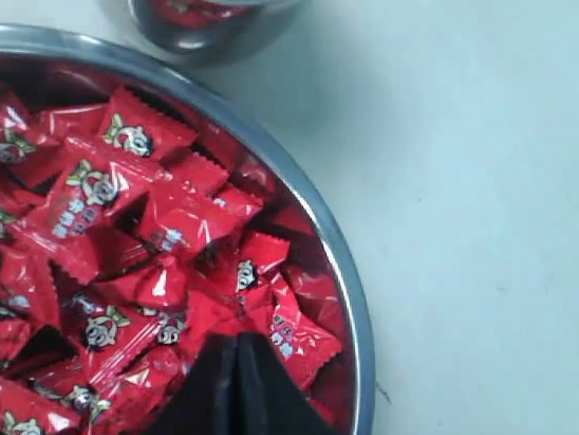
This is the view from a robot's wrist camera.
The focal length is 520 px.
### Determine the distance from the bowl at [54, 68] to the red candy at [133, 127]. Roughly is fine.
1 in

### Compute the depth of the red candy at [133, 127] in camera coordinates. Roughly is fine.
7 in

